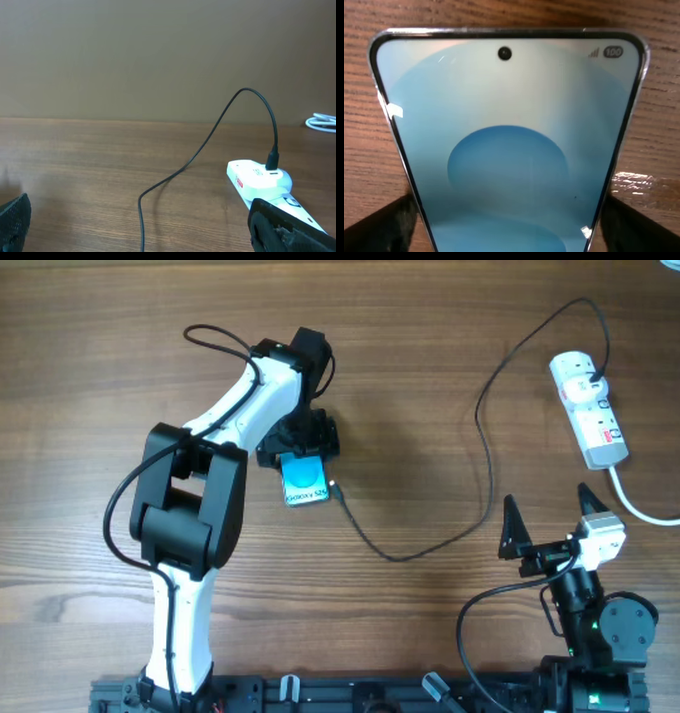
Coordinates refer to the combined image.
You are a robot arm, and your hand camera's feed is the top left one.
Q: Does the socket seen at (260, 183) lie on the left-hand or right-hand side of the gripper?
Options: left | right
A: right
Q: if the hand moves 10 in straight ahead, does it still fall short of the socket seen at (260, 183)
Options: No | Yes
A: No
